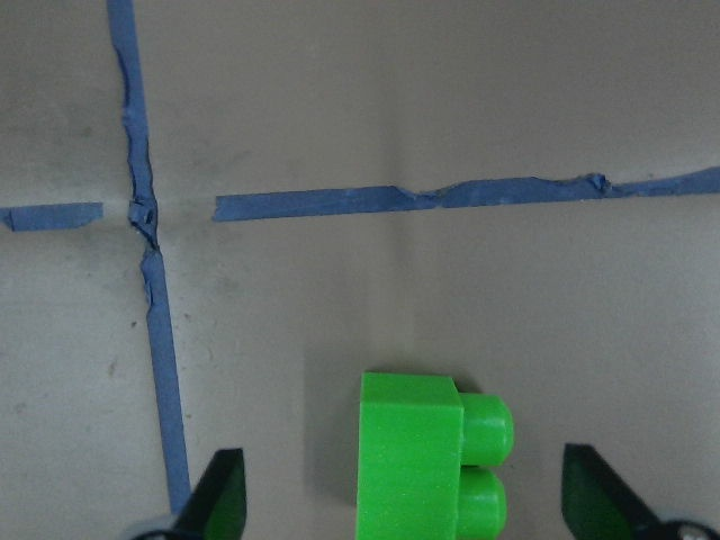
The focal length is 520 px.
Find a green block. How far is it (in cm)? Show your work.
Pixel: (431, 435)
Endpoints: (358, 455), (503, 461)
Apparent span = sqrt((503 - 358)**2 + (461 - 455)**2) = 145 px
Physical span ~ 5.6 cm
Depth = focal length * physical span / apparent span = 520 * 5.6 / 145 = 20.1 cm
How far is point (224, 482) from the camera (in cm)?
12.5
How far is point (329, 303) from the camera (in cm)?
21.4
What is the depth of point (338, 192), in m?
0.207
